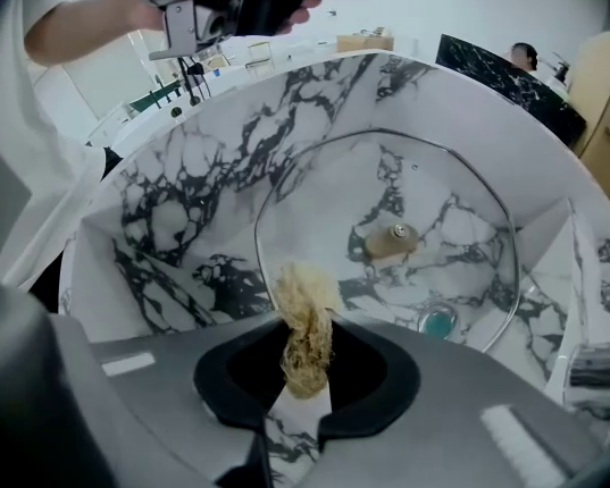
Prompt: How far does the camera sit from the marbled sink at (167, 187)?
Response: About 0.128m from the camera.

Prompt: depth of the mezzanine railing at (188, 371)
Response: I can't answer that: there isn't a mezzanine railing in the photo.

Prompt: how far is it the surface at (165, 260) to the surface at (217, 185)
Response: 0.114m or so.

